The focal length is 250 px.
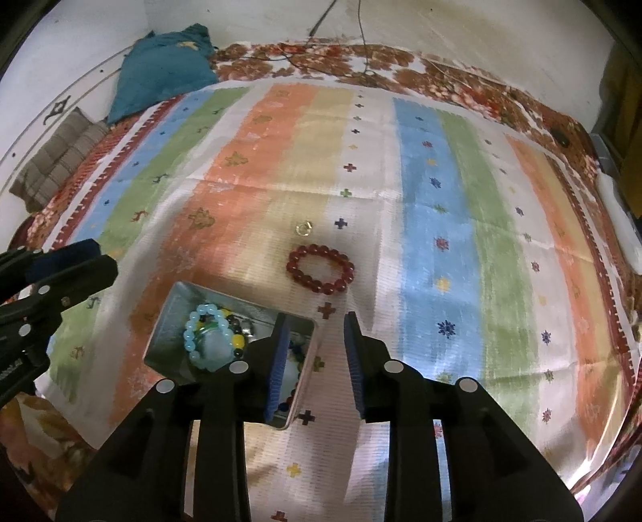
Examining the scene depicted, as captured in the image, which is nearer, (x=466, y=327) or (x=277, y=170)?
(x=466, y=327)

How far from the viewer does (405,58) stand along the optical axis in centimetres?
58.4

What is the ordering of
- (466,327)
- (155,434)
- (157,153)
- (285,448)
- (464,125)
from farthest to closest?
1. (464,125)
2. (157,153)
3. (466,327)
4. (285,448)
5. (155,434)

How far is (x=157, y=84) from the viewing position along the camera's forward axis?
48.6 cm

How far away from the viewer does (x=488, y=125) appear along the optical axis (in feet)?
1.603

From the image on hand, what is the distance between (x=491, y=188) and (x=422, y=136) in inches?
6.79

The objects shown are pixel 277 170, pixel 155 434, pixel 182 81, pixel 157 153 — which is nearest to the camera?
pixel 155 434

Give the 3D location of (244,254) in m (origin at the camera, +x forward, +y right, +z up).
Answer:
(0.288, -0.091, 0.009)

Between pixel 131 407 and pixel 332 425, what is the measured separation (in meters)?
0.224

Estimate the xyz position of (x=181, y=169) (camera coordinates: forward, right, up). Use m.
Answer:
(0.366, -0.247, 0.165)

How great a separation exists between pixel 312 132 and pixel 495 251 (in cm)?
37.0

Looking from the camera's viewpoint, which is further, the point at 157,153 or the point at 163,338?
the point at 157,153

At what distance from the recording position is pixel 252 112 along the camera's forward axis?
0.454 m

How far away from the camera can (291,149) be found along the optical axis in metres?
0.387

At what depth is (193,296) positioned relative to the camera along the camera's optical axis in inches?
8.91

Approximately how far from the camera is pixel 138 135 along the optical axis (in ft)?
1.491

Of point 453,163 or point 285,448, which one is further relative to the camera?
point 453,163

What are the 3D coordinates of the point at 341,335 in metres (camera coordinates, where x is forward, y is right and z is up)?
(0.242, 0.021, -0.074)

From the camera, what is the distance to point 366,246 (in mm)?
293

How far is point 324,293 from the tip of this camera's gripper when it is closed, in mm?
136

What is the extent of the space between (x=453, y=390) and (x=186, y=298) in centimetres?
23.6

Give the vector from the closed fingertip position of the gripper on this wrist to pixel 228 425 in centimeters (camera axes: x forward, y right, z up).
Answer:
(-7.7, -2.5, -0.7)

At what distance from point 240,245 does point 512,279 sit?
376mm

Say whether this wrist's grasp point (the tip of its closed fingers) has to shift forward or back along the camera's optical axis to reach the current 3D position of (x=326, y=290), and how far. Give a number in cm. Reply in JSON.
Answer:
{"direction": "forward", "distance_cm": 13.5}

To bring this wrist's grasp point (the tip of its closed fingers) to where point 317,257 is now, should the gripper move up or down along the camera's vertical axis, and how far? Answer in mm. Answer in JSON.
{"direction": "up", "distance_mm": 42}

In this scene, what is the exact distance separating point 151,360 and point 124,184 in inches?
15.54

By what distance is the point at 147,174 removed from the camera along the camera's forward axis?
369 mm
